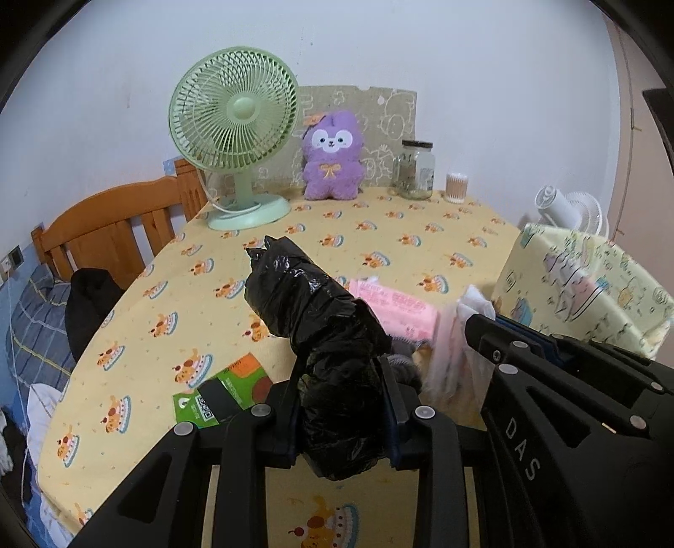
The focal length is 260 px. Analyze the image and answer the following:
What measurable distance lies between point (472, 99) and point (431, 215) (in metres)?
0.425

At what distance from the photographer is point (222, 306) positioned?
25.4cm

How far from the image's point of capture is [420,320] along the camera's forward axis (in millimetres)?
198

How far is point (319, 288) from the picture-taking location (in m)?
0.092

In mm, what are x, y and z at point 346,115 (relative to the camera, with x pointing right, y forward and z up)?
(16, 500, 418)

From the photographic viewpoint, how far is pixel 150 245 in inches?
24.62

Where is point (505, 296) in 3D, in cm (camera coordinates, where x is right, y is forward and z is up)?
(15.7, 21.1, -0.2)

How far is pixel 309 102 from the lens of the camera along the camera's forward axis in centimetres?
49.5

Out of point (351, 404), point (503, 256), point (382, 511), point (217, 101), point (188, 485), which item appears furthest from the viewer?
point (503, 256)

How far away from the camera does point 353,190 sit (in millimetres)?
536

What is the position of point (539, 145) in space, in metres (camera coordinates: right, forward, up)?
(0.660, 0.555, 0.492)

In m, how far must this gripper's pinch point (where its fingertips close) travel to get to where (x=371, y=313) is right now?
0.046

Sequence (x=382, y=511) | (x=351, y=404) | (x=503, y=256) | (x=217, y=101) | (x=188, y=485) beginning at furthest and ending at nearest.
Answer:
(x=503, y=256) > (x=217, y=101) > (x=382, y=511) > (x=351, y=404) > (x=188, y=485)

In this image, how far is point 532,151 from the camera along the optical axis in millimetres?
570

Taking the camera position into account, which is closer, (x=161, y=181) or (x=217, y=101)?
(x=217, y=101)

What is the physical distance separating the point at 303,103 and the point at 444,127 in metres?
0.369

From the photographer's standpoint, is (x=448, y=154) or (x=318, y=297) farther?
(x=448, y=154)

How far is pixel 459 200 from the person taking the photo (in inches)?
21.73

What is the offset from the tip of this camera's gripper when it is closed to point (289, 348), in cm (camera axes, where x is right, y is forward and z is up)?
(-4.1, 7.9, -1.0)

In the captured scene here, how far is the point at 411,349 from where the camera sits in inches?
6.62

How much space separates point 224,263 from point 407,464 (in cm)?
33.3

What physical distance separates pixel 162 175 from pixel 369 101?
577 millimetres

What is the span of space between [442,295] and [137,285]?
40.3cm

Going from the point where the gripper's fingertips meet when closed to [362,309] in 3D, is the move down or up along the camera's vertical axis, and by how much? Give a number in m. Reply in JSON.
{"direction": "up", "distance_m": 0.030}

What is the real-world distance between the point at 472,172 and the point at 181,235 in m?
0.760

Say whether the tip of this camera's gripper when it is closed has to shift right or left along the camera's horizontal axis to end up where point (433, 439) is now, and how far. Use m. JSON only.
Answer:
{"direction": "right", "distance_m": 0.026}
